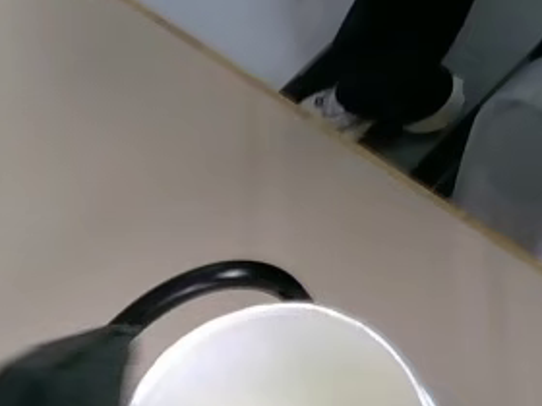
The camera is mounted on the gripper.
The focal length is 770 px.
**Question:** Would you say point column 415, row 227 lies more than 50 cm from where the camera is? True or false?
**Answer:** false

**Question:** How far is it from point column 415, row 227 over to point column 357, row 62 in centimeters?
**Answer:** 62.7

**Question:** Tell me how far into the scene point column 521, row 337 sits, measured from the camera. I need it in centimeters.
**Answer:** 25.9

**Question:** I'd like the distance from the camera to point column 281, row 39. I need it in centimeters.
**Answer:** 93.8

**Question:** Tell me the distance between the camera and point column 527, row 350. I need it in centimeters.
**Answer:** 25.6

**Question:** Farther one, point column 357, row 62 or point column 484, row 277?
**Answer:** point column 357, row 62

**Question:** Compute the depth of point column 428, row 273 in camera coordinates. I need it in centimeters.
**Answer:** 28.2

